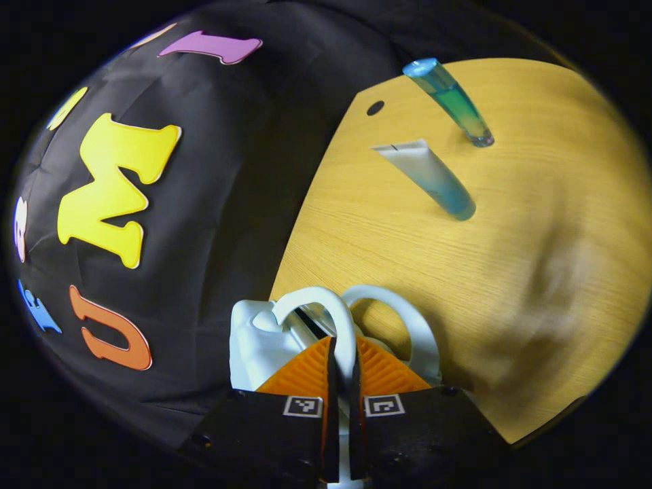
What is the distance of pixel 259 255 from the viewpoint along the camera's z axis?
428 mm

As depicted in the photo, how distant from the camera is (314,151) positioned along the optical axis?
43.6 cm

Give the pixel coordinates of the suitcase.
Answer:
(255, 339)

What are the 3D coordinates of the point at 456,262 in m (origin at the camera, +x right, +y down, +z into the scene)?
(0.122, 0.019, 0.175)

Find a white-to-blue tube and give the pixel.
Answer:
[431,178]

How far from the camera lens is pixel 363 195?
12.06 inches

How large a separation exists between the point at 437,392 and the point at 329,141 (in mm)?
516

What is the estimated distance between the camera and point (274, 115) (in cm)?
35.8

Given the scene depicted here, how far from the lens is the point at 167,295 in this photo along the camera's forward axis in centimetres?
32.7

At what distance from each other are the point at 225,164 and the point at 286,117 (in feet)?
0.581

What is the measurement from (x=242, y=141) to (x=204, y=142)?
7.5cm

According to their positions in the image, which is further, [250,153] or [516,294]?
[250,153]

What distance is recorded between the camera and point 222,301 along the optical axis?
1.313 feet

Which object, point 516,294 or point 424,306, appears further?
point 424,306

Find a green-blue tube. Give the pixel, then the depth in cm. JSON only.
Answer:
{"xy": [451, 102], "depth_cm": 12.9}

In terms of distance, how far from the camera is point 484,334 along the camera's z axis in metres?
0.130

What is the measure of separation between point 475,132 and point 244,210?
0.391 meters

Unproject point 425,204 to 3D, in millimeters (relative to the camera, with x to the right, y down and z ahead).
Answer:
(111, -51, 219)

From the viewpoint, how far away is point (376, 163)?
30.3cm

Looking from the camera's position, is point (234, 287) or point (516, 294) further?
point (234, 287)
